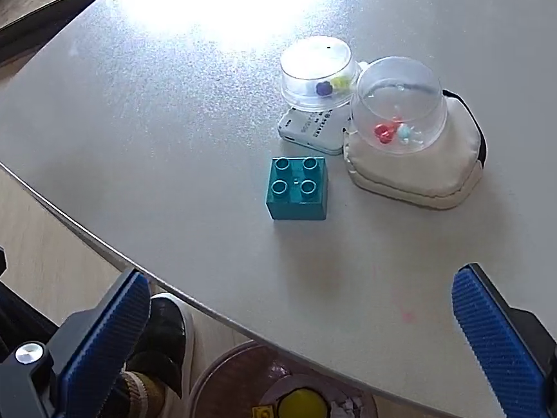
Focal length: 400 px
| object width the teal toy brick (centimeters) | 3 |
| the teal toy brick camera distance (centimeters) | 22 |
